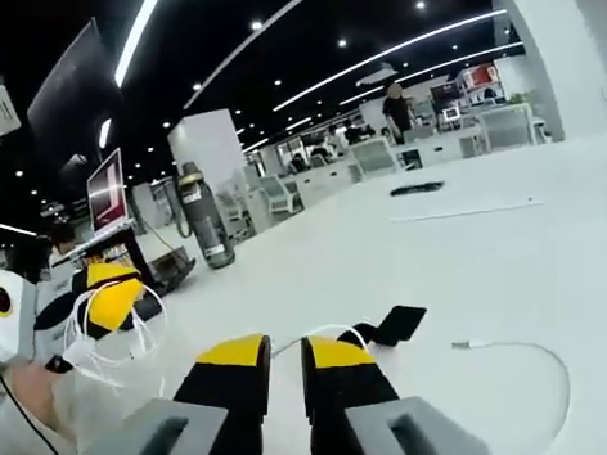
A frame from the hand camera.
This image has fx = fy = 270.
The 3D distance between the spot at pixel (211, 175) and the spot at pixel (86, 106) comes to 152.7 in.
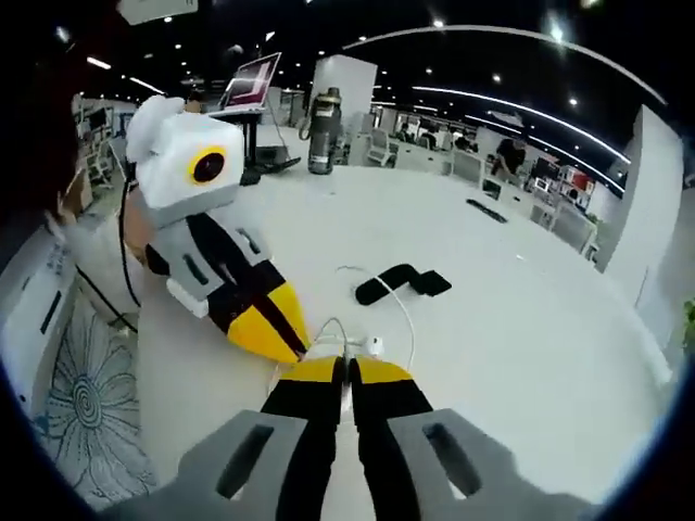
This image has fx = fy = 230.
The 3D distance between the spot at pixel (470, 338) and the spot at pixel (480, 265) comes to 6.6 in.
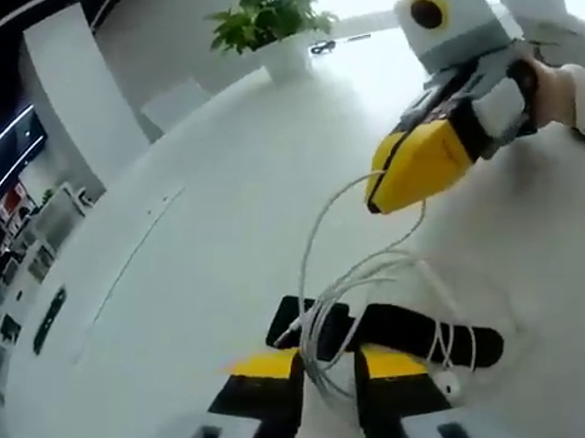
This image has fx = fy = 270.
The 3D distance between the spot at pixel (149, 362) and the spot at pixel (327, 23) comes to 34.1 in.
